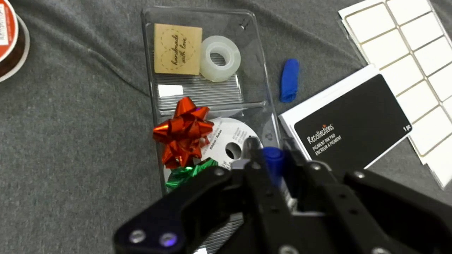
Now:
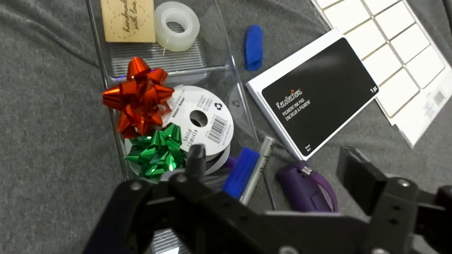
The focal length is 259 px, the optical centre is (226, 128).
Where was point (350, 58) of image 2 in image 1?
[384, 95]
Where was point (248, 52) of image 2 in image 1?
[284, 84]
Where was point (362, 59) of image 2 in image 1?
[397, 95]
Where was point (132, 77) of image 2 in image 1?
[180, 115]
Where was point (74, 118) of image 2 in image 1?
[120, 140]
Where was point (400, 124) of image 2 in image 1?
[431, 163]
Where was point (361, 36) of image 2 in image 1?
[397, 71]
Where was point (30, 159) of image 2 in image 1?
[80, 177]
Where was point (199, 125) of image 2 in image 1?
[232, 155]
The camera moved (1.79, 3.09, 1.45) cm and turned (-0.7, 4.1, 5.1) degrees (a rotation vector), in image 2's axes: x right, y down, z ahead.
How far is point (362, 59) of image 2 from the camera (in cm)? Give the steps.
Same point in image 1: (397, 95)
Lens distortion: small
Corrected for the turn = (397, 95) rotated by (0.7, -4.1, -5.1) degrees = (368, 80)
Parallax in y = 80 - 59 = 21 px
Pixels from centre = 80 - 128 = -48 px
Depth = (focal length * move down - pixels from centre * move ahead) / parallax = (259 * 3.09 - (-48) * 1.45) / 21 = (800.31 - (-69.6)) / 21 = 869.91 / 21 = 41.4 cm
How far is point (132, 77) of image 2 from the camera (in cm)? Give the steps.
Same point in image 1: (180, 115)
Lens distortion: small
Corrected for the turn = (180, 115) rotated by (0.7, -4.1, -5.1) degrees = (159, 117)
Parallax in y = 117 - 77 = 40 px
Pixels from centre = 117 - 128 = -11 px
Depth = (focal length * move down - pixels from centre * move ahead) / parallax = (259 * 3.09 - (-11) * 1.45) / 40 = (800.31 - (-15.95)) / 40 = 816.26 / 40 = 20.4 cm
